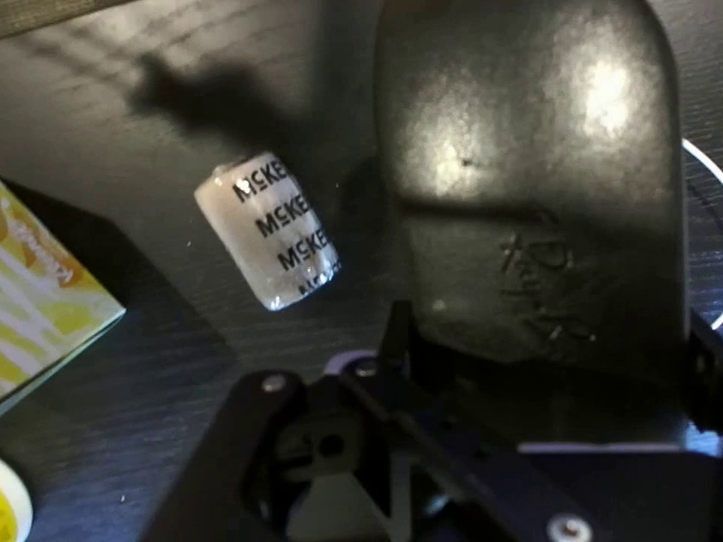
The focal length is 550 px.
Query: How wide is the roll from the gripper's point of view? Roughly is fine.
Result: 50 mm.
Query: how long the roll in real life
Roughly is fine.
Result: 79 mm.
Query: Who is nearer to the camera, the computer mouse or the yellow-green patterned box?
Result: The computer mouse.
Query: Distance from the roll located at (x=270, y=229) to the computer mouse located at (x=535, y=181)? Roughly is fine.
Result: 195 mm.
